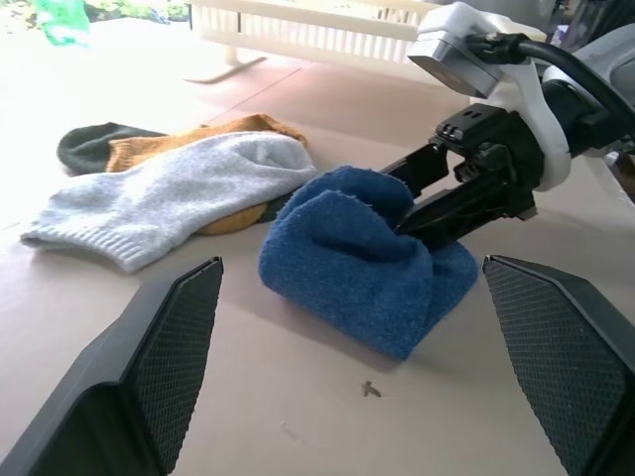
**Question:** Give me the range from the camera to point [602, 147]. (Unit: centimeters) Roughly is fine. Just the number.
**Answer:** 20

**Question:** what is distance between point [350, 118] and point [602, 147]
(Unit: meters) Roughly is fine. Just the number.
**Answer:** 0.25

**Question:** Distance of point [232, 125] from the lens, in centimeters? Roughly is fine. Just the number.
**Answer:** 33

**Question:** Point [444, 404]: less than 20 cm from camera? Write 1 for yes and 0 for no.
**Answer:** 1

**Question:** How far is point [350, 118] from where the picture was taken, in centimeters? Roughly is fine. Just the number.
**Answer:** 41

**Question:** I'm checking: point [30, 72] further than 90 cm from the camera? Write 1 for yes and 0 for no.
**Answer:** 0

